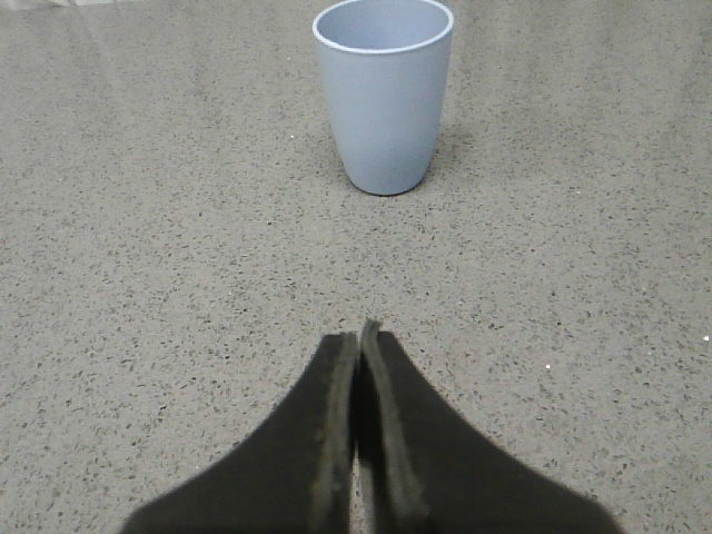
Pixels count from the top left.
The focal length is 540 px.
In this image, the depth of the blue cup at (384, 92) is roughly 29.5 cm.
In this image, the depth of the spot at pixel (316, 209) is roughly 35.4 cm.
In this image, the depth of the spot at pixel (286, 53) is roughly 52.1 cm.
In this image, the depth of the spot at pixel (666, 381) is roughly 25.2 cm.
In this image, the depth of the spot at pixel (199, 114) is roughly 45.1 cm.
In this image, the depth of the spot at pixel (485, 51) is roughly 49.9 cm.
